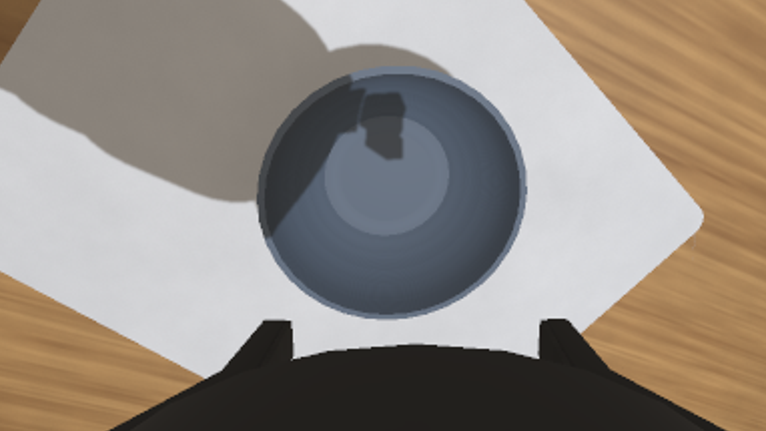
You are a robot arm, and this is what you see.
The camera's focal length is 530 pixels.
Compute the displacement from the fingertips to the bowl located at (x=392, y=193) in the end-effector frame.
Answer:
left 1 centimetre, up 1 centimetre, forward 14 centimetres
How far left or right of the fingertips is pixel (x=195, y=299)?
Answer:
left 12 centimetres
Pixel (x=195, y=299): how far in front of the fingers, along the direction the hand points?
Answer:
14 centimetres
